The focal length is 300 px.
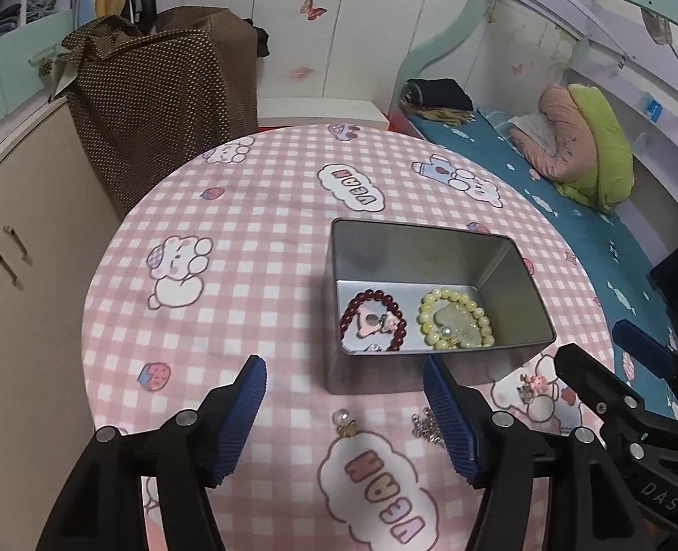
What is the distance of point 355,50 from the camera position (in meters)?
1.210

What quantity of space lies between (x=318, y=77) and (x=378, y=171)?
1303mm

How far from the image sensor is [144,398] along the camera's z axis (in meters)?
0.163

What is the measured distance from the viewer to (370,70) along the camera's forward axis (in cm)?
131.3

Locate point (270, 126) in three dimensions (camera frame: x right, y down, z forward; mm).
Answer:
(-312, -667, 1209)

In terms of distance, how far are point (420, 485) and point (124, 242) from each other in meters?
0.329

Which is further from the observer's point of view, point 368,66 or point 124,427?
point 368,66

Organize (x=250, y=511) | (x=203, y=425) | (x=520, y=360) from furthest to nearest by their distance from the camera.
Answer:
(x=520, y=360)
(x=250, y=511)
(x=203, y=425)

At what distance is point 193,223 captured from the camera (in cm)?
27.1

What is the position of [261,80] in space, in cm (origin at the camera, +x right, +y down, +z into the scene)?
(-39.5, -98.7, 125.1)

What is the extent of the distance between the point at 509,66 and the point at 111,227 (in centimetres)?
217.9

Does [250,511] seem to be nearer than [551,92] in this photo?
Yes

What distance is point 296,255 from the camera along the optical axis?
26.0cm

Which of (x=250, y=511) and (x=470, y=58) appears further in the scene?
(x=470, y=58)

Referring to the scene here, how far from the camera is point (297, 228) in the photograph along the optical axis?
0.282 metres

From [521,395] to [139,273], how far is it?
1.129 feet

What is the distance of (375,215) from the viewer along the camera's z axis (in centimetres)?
30.9

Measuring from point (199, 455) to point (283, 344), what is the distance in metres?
0.145

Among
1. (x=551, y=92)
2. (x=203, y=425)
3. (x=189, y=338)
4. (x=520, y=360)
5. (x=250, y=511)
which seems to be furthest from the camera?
(x=551, y=92)

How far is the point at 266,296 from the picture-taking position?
23.0 cm

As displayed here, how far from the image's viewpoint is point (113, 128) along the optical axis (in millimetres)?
619

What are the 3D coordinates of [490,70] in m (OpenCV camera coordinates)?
(0.885, -1.226, 1.303)

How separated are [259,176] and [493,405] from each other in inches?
12.97
